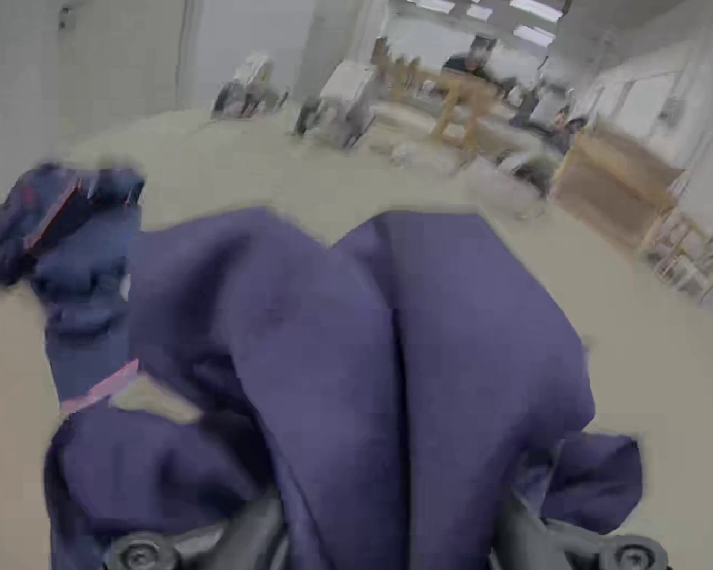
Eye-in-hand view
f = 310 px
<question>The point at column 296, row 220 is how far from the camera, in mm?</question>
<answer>about 369 millimeters</answer>
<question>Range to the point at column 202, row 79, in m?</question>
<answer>about 1.566 meters</answer>
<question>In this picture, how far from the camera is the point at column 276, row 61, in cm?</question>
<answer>about 198.0 centimeters</answer>
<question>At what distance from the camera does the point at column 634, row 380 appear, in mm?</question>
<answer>about 278 millimeters</answer>
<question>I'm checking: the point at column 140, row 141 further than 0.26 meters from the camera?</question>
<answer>yes</answer>
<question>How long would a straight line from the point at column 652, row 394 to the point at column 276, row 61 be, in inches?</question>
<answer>about 108.2 inches</answer>
